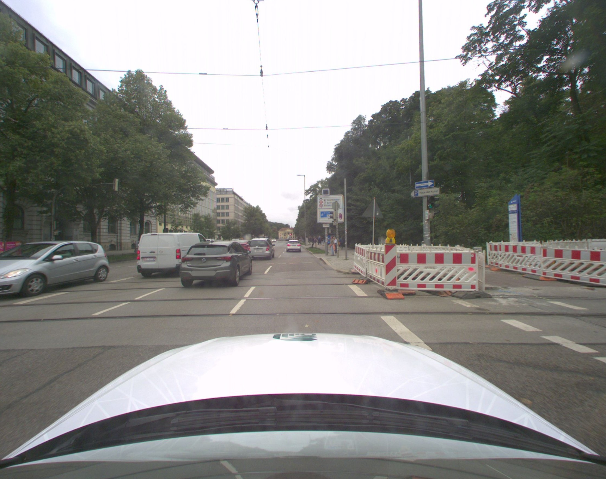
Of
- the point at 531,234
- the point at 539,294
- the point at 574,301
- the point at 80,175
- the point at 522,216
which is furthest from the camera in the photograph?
the point at 80,175

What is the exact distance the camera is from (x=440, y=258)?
6.55m

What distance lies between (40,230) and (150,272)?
2550 centimetres

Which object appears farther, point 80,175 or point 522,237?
point 80,175

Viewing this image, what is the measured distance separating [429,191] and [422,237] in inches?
222

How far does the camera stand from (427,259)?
6.60m

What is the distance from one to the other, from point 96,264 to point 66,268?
125cm

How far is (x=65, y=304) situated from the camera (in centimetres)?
600

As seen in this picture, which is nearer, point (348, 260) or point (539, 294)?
point (539, 294)

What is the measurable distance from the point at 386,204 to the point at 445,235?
37.3ft

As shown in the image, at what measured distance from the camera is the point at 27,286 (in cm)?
710

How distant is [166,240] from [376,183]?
26019 mm

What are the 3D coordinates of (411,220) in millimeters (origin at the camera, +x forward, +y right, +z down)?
(25172, 10091, -1774)

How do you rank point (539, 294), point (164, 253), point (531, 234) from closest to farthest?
point (539, 294), point (164, 253), point (531, 234)

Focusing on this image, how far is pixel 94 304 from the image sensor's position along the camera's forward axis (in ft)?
19.4

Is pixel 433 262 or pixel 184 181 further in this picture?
pixel 184 181

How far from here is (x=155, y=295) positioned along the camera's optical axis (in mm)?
6824

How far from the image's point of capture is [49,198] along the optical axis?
68.9ft

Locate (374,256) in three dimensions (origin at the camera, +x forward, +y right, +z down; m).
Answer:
(8.10, 2.13, 0.49)

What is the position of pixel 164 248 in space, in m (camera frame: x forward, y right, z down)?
(9.75, -5.27, 0.32)

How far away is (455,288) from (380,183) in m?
25.6

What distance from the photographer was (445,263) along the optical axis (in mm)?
6551

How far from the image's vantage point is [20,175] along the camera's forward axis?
13364mm
